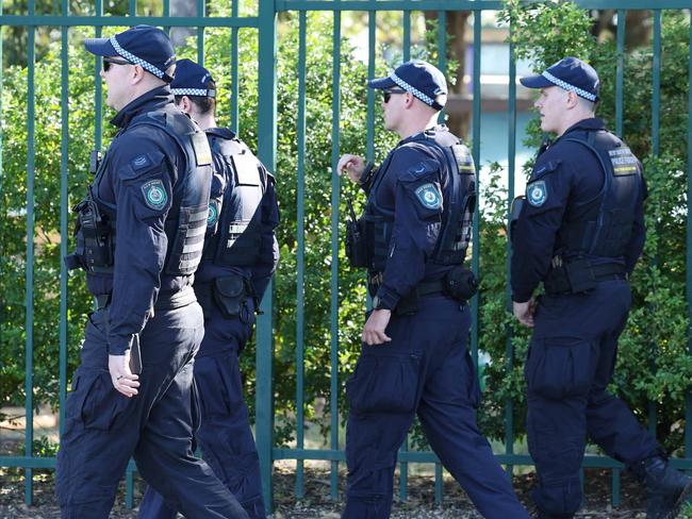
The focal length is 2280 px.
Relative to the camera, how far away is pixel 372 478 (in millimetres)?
8767

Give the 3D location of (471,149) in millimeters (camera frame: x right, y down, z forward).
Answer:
(606, -533, 11029)

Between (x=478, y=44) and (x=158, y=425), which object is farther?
(x=478, y=44)

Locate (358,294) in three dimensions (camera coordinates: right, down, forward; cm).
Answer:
(6, 17, 1120)

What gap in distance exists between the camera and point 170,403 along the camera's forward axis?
299 inches

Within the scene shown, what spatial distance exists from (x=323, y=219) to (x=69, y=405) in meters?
4.00

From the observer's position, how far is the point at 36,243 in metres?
12.2

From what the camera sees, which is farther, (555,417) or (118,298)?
(555,417)

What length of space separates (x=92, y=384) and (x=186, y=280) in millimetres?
575

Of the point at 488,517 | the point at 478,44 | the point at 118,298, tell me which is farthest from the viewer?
the point at 478,44

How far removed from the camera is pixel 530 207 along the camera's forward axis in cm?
910

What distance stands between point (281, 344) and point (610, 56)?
7.28 feet

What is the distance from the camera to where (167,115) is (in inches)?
296

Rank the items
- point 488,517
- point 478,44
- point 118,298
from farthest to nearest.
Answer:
point 478,44
point 488,517
point 118,298

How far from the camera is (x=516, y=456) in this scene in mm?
10457

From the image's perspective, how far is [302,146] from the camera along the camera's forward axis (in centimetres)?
1050

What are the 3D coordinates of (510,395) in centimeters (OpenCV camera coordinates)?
(75, 62, 1033)

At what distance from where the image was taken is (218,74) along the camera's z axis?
11377mm

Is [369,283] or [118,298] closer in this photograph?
[118,298]

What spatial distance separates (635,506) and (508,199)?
1.62 m

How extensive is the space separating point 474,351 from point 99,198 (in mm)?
3422

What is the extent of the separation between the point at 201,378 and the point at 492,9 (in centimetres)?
250

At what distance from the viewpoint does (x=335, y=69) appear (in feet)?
34.2
